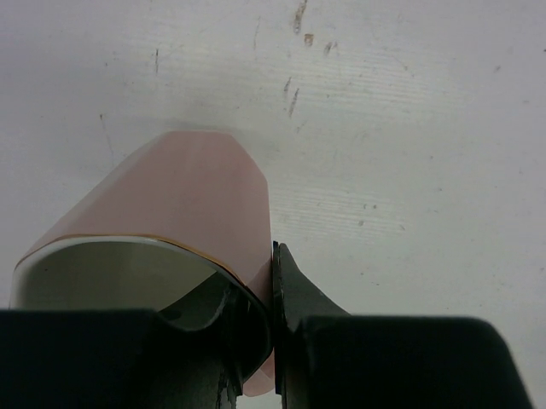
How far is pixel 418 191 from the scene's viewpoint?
25.4 centimetres

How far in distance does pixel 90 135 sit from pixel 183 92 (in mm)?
70

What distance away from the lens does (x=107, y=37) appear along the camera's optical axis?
202 mm

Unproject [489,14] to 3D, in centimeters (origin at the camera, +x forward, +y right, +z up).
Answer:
(21.5, 13.8, 12.7)

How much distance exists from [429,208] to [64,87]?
0.889 ft

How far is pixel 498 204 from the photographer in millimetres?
264

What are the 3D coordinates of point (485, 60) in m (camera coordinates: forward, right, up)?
(0.225, 0.142, 0.101)

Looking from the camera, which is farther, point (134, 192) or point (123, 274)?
point (123, 274)

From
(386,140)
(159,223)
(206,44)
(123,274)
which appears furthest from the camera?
(386,140)

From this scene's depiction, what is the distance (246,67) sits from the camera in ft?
0.704

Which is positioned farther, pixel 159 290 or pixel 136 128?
pixel 136 128

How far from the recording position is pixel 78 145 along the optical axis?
222 mm

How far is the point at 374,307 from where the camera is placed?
11.33 inches

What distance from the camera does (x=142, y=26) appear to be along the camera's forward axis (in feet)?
0.661

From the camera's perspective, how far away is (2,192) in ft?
0.749

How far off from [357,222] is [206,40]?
167 mm

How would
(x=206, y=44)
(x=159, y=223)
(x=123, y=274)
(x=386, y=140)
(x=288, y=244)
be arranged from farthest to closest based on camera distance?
1. (x=288, y=244)
2. (x=386, y=140)
3. (x=206, y=44)
4. (x=123, y=274)
5. (x=159, y=223)

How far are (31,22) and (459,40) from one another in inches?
10.58

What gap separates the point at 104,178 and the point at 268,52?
0.461 ft

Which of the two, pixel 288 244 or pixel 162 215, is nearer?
pixel 162 215

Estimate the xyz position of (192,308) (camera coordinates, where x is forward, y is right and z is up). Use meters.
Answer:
(0.077, -0.020, -0.023)

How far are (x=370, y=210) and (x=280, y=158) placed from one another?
81mm

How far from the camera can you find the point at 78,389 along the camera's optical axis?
3.0 centimetres
